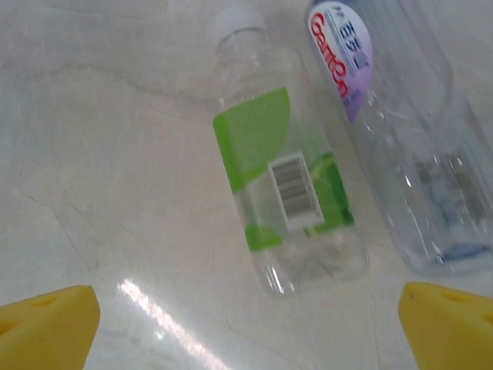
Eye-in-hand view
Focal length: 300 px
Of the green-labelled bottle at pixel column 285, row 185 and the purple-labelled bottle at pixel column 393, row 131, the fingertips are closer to the green-labelled bottle.
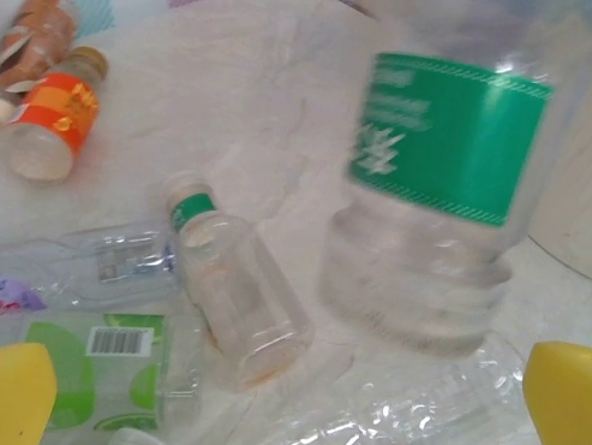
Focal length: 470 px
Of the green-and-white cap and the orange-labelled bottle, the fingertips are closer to the green-and-white cap.
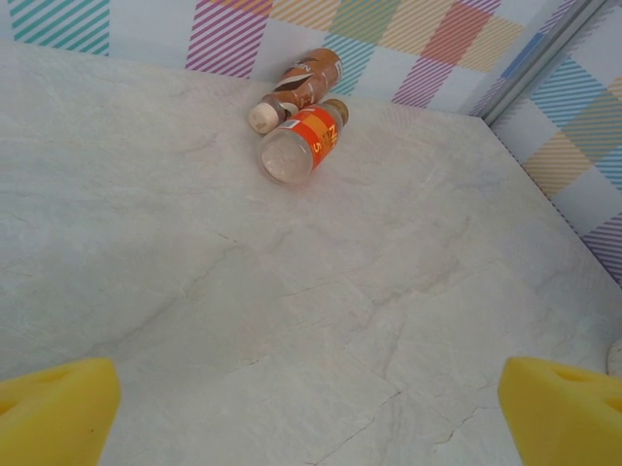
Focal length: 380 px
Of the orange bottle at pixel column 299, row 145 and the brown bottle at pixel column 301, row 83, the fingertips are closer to the orange bottle.
